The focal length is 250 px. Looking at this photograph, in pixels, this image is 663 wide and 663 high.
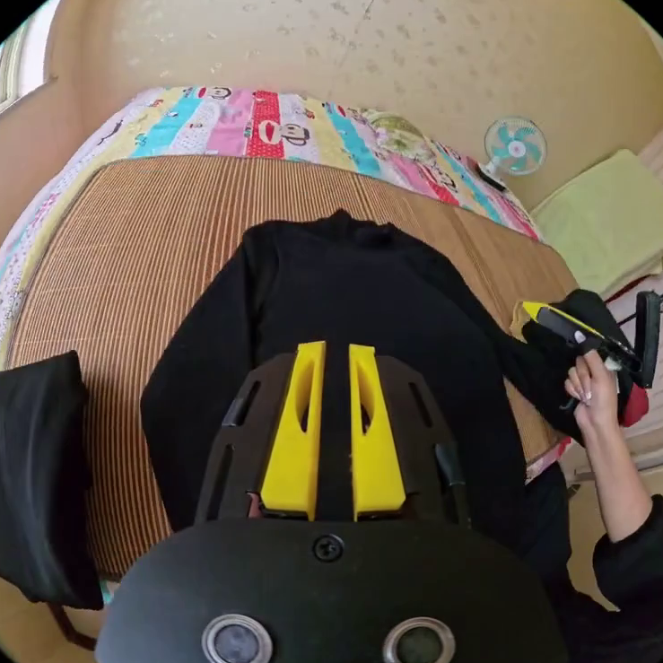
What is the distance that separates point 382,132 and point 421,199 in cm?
53.1

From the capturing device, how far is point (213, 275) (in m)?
0.38

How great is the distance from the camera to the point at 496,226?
861 mm

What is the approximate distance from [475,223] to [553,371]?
605 mm

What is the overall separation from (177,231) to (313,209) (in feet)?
0.94

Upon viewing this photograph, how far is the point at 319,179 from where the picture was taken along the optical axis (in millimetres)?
595

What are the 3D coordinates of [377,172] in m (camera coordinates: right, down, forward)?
(0.142, -0.516, 0.726)

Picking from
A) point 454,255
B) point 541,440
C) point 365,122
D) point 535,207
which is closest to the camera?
point 541,440

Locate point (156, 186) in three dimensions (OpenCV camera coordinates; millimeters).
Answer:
(-396, -335, 444)

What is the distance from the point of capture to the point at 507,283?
660 mm

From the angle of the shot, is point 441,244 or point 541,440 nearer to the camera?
point 541,440

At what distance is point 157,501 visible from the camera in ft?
0.71

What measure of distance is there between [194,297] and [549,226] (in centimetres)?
259.0

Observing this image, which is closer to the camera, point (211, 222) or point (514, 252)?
point (211, 222)

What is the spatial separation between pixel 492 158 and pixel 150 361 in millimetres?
1805

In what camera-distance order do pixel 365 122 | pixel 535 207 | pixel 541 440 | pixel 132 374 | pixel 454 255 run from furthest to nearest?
pixel 535 207 > pixel 365 122 > pixel 454 255 > pixel 541 440 > pixel 132 374

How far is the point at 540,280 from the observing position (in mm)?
776

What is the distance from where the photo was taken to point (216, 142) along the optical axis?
582 millimetres

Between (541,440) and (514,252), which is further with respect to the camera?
(514,252)

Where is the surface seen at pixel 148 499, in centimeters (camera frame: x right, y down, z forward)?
(-22.4, 19.5, 21.5)

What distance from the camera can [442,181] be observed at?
900 millimetres

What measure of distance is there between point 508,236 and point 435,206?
401mm

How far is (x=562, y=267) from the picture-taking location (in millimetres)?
977
